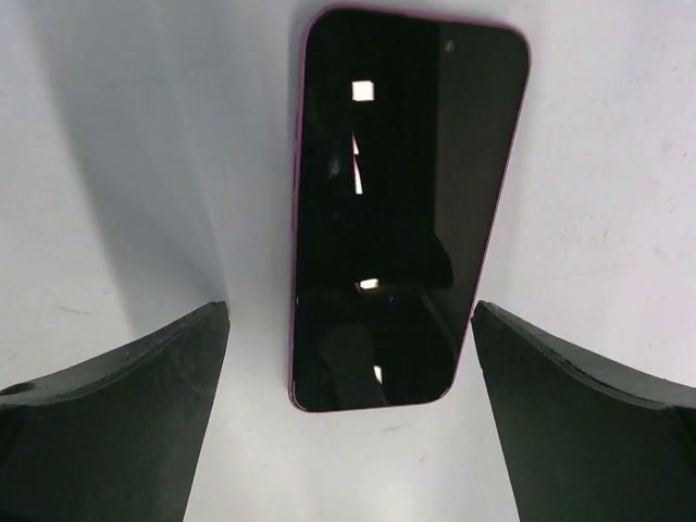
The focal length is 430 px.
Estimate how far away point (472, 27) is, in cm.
13.1
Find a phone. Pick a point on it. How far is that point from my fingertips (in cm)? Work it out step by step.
Where the fingertips would meet: at (349, 312), depth ≈ 14.9 cm
Phone: at (411, 98), depth ≈ 13.5 cm
Ahead = object depth − fingertip depth = 13.5 − 14.9 = -1.4 cm
Right of the fingertips ≈ 2.0 cm
Down from the fingertips ≈ -7.0 cm
Distance = √(ahead² + right² + down²) = √((-1.4)² + 2.0² + (-7.0)²) = 7.4 cm
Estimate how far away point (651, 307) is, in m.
0.209
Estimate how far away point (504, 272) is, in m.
0.179
